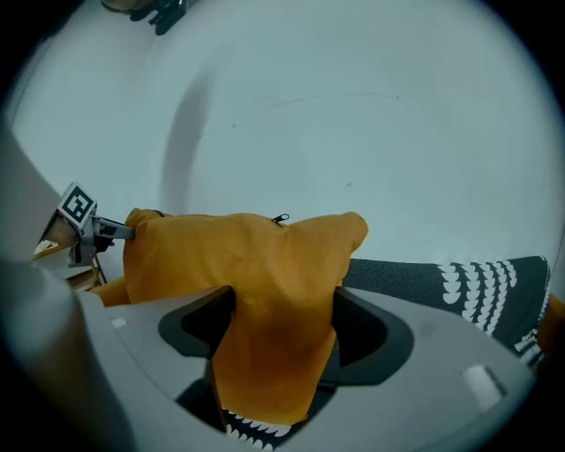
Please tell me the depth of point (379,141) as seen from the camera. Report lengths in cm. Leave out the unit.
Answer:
16.8
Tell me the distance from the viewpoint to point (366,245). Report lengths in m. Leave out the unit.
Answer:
0.209
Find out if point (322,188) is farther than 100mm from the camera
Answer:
Yep
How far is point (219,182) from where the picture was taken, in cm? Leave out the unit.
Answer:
29.6
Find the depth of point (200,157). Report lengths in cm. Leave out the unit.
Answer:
30.4
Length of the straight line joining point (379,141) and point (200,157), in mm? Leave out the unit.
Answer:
402
